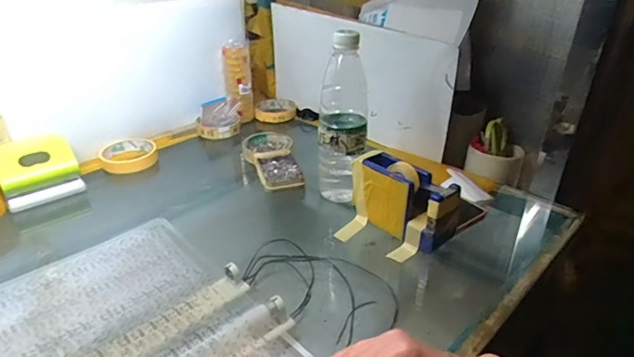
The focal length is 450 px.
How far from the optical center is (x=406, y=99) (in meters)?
0.72

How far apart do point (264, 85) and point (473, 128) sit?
1.593 ft

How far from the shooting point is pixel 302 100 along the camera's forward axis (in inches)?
37.95

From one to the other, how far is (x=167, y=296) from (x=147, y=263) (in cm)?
6.8

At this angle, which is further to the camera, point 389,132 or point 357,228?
point 389,132

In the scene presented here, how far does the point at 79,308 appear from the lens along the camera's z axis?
45.5cm

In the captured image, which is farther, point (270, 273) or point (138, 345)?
point (270, 273)

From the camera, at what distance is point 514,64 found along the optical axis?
76.0 cm

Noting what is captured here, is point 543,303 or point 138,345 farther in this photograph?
point 543,303

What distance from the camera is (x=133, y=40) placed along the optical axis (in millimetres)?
981

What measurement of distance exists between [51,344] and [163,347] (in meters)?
0.10

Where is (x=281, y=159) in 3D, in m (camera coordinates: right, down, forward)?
(-0.058, -0.032, 0.739)

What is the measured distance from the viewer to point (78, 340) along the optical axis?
42.1cm

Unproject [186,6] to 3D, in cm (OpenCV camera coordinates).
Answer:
(-26.7, -35.2, 91.8)

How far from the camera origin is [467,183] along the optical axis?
643mm

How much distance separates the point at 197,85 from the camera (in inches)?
39.12

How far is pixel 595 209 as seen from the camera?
2.987 feet

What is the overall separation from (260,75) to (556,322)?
2.403 ft

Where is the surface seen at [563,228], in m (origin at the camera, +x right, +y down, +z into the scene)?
(0.331, 0.067, 0.601)

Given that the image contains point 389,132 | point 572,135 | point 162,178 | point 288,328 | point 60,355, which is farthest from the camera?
point 162,178

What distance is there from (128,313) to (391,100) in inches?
19.75

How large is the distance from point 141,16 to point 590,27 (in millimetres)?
838

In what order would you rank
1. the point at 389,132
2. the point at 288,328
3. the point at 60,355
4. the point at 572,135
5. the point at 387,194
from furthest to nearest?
the point at 389,132 > the point at 572,135 > the point at 288,328 > the point at 387,194 > the point at 60,355
